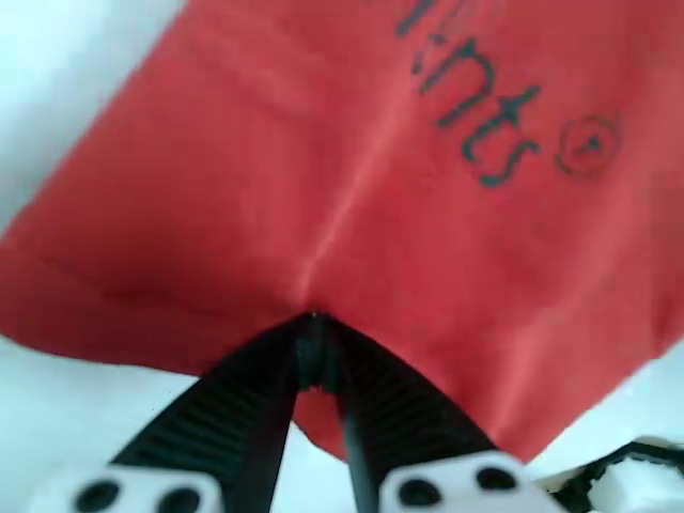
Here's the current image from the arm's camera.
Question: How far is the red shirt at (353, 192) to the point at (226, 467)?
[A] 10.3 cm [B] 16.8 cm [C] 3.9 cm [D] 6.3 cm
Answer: [D] 6.3 cm

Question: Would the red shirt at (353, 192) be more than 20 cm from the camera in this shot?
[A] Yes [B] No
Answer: [B] No

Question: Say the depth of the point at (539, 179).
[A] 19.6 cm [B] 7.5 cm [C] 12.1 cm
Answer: [C] 12.1 cm

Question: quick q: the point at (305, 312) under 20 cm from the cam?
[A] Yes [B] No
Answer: [A] Yes

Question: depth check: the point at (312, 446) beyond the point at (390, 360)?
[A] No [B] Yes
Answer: [B] Yes

